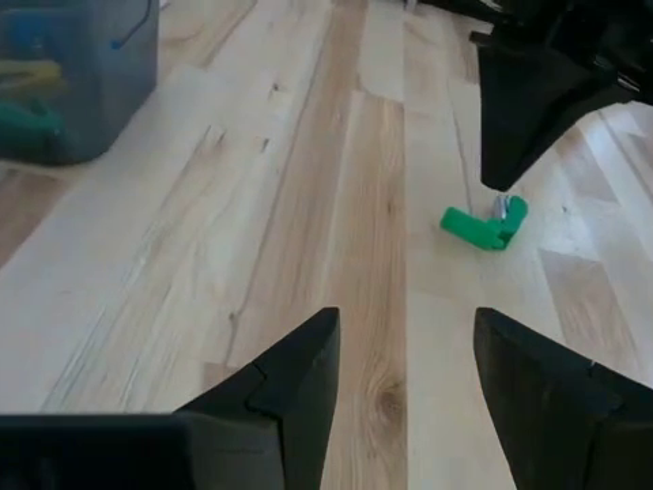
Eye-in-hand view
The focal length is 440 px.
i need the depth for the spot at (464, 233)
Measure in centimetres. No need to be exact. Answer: 25 centimetres
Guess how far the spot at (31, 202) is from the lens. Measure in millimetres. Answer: 221 millimetres
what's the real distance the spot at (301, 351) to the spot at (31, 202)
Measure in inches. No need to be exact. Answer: 8 inches
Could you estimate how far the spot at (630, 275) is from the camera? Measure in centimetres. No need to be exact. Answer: 26 centimetres
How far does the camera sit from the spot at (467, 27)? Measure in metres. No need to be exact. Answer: 0.54 metres
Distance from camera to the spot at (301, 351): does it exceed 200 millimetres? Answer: no
